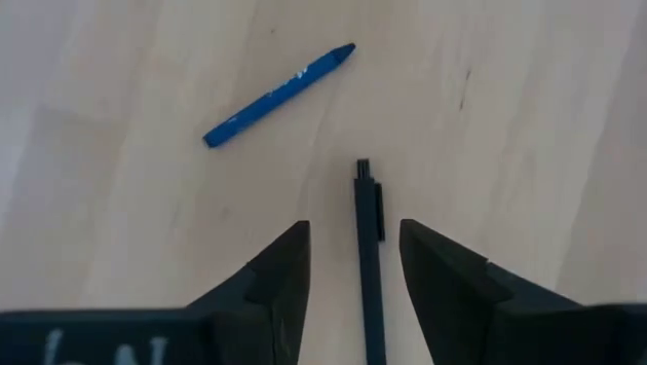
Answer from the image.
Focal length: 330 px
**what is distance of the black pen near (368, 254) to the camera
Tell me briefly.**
I'd estimate 165 millimeters.

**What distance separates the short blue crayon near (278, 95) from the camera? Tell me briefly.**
166 millimeters or so.

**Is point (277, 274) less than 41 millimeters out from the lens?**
nope

